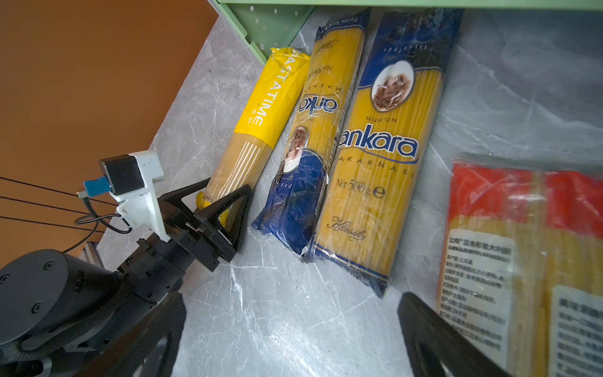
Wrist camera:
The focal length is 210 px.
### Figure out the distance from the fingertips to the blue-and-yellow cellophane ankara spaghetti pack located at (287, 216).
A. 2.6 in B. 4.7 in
B. 4.7 in

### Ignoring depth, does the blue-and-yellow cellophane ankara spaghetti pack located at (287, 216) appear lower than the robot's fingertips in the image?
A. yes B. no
B. no

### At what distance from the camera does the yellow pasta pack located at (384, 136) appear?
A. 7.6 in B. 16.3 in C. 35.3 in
A. 7.6 in

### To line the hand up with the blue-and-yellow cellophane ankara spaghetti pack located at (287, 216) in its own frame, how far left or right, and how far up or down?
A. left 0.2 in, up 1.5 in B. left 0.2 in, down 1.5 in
B. left 0.2 in, down 1.5 in

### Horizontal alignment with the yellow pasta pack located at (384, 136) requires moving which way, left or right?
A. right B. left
A. right

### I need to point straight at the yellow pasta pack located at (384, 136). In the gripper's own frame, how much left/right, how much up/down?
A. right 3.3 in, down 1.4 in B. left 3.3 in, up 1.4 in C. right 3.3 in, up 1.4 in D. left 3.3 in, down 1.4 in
C. right 3.3 in, up 1.4 in

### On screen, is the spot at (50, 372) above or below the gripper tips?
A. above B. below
B. below

